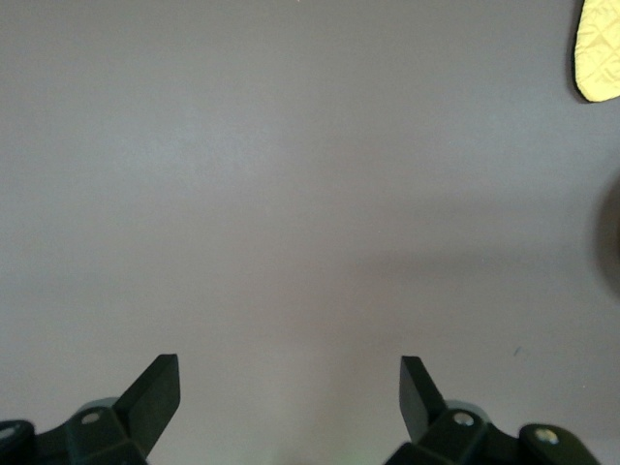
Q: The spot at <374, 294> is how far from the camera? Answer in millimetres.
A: Its depth is about 641mm.
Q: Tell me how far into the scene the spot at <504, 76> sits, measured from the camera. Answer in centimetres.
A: That's 57.7cm.
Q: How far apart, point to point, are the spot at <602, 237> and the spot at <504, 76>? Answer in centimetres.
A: roughly 31.2cm
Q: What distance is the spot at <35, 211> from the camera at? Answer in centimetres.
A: Depth: 63.1cm.
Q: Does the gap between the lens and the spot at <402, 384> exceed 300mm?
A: Nope.
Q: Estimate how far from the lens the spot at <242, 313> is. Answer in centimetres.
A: It's about 65.3cm away.
